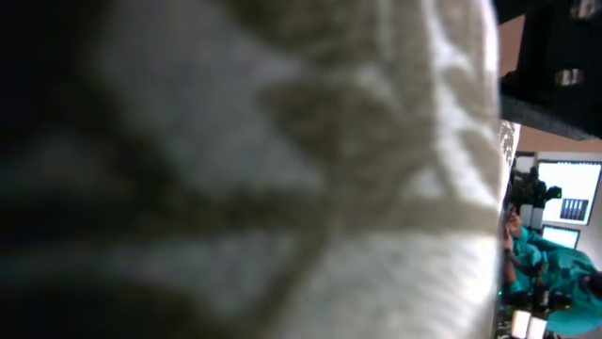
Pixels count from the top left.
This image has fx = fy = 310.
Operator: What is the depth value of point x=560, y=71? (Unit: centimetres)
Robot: approximately 10.5 cm
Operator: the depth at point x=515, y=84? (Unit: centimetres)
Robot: approximately 12.1 cm
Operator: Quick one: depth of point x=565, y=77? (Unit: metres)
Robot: approximately 0.105 m
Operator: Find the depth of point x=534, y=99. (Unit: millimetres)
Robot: approximately 111 mm
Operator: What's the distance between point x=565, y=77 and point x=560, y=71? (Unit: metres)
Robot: approximately 0.003 m
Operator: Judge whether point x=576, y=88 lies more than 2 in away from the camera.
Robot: yes
